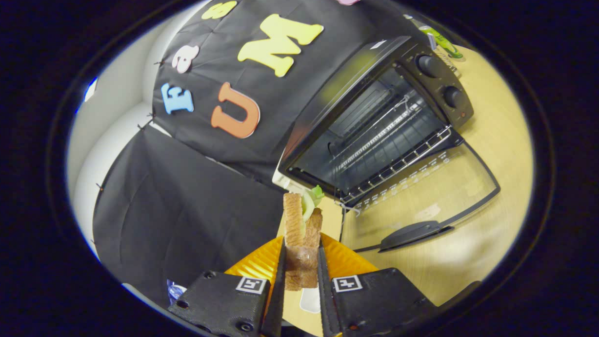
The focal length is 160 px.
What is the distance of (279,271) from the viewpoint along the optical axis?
0.08 meters

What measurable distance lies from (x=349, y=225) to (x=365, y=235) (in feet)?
0.19

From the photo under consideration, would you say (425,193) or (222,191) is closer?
(425,193)

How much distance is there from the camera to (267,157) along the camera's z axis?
0.81 metres

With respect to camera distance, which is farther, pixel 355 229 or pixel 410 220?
pixel 355 229

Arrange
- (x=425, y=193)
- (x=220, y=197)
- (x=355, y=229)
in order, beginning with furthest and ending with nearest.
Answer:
(x=220, y=197), (x=355, y=229), (x=425, y=193)

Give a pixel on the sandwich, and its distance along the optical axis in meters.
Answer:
(303,229), 0.121 meters

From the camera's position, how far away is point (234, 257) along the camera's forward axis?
68.2 centimetres

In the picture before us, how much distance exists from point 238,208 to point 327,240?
83.0cm

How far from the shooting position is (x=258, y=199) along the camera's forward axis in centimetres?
91.4

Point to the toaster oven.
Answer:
[375, 126]

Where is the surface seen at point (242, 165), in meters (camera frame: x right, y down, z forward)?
(-0.337, -0.025, 0.883)

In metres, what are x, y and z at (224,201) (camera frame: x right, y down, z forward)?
(-0.436, 0.215, 0.813)

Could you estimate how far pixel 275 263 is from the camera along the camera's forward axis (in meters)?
0.09

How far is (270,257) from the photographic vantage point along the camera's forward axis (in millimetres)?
95

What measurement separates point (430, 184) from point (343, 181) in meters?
0.18

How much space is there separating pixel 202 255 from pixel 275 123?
879 millimetres

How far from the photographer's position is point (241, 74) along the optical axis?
1.796 feet

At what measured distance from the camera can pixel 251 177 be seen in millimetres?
934
